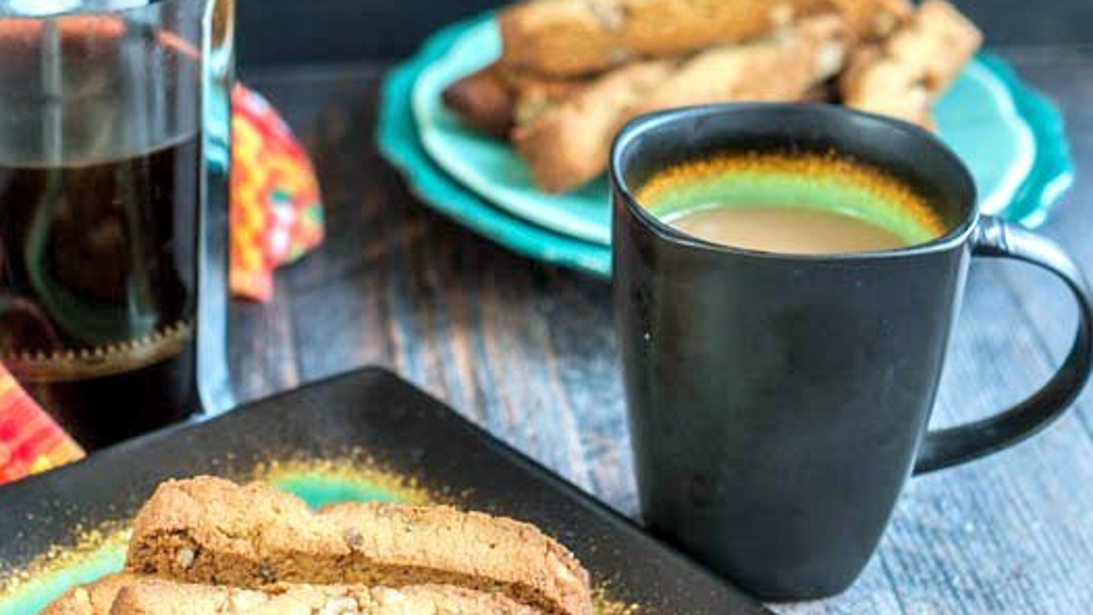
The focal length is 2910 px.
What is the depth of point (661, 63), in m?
0.89
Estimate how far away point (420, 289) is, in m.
0.88
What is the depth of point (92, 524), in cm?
70.4
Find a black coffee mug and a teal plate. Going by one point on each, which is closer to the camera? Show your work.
Black coffee mug: pixel (803, 354), depth ≈ 67.4 cm
Teal plate: pixel (584, 215), depth ≈ 84.8 cm
Compare the depths: 67.4 < 84.8
Closer to the camera: black coffee mug
